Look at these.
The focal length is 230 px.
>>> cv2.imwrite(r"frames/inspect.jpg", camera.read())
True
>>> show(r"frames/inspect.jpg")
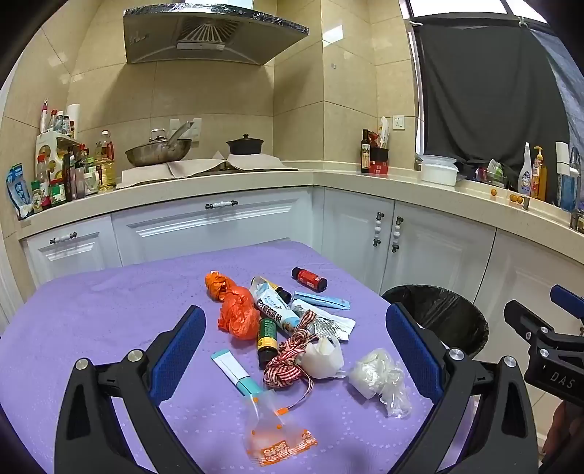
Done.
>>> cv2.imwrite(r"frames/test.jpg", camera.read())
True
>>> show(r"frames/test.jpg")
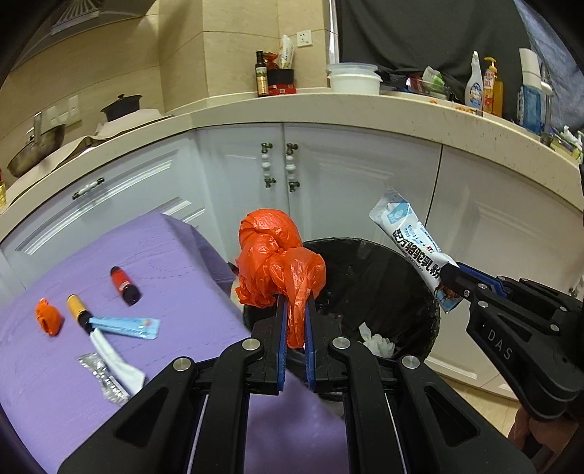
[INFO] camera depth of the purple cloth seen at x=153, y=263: 0.256 m
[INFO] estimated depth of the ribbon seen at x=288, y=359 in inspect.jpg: 0.195 m
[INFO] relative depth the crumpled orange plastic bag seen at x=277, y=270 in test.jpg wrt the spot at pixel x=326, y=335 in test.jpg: 0.035 m
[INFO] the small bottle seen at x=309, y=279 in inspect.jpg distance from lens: 0.380 m
